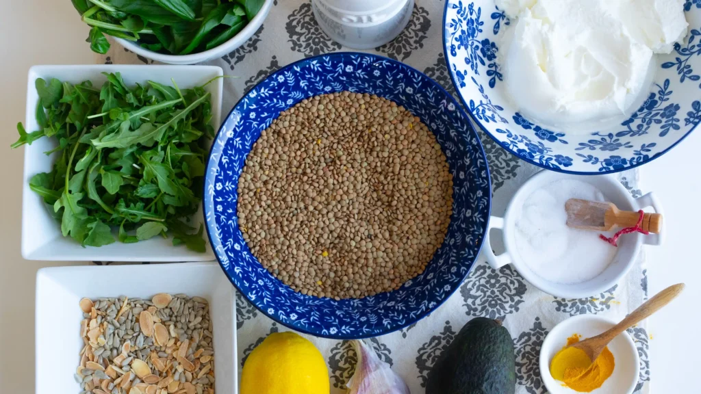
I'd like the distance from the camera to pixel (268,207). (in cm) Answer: It's roughly 57.3 cm from the lens.
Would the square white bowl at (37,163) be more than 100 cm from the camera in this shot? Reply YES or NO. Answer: NO
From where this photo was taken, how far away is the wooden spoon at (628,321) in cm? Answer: Roughly 55.4 cm from the viewpoint.
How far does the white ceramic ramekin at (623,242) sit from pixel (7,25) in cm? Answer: Looks like 51.9 cm.
